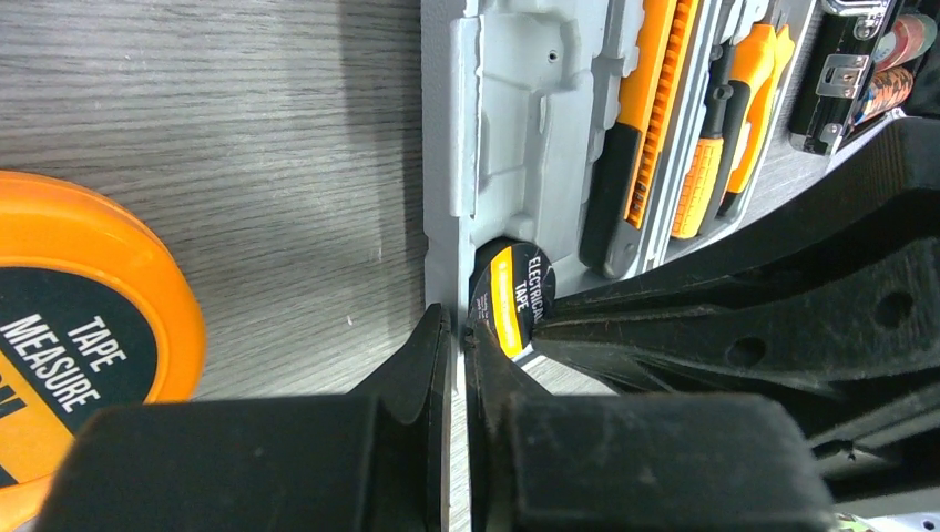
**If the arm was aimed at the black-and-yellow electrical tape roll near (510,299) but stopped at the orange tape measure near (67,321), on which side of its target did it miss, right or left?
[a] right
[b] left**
b

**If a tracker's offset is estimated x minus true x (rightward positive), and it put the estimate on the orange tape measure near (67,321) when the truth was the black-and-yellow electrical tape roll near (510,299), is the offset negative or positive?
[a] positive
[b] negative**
b

